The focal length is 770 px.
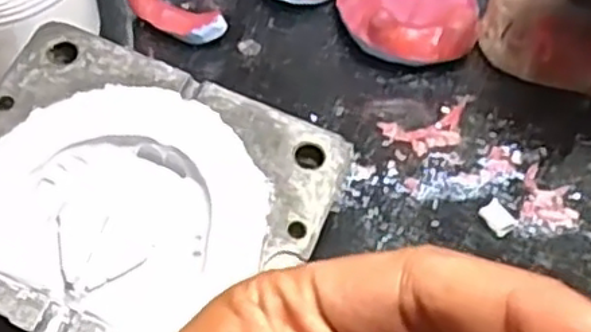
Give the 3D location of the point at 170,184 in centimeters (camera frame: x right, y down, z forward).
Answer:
(-4.5, 0.7, 27.1)

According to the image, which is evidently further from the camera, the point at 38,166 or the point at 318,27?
the point at 318,27

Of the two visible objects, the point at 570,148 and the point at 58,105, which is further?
the point at 570,148

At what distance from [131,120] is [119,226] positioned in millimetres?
45

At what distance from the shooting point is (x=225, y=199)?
260 mm

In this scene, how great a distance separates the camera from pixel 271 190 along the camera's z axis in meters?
0.265

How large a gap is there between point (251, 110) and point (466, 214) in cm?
10.3

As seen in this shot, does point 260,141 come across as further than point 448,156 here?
No

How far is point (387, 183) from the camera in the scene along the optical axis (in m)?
0.329

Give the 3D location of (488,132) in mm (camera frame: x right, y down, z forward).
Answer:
(85, -15, 351)

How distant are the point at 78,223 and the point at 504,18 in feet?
0.720

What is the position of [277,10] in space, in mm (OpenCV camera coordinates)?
(-9, -81, 399)

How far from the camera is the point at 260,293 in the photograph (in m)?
0.177

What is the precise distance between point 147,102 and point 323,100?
0.349 feet

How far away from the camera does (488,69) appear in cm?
37.8

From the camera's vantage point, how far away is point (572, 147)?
0.349 m

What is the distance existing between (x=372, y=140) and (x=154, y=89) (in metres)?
0.109

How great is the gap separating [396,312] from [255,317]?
0.032 m

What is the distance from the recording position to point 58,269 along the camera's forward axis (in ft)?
0.785

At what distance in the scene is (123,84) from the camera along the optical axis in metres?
0.278

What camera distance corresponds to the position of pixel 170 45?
1.240ft

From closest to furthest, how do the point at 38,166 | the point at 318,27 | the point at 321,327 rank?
1. the point at 321,327
2. the point at 38,166
3. the point at 318,27

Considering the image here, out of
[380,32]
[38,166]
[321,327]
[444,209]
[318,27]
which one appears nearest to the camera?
[321,327]
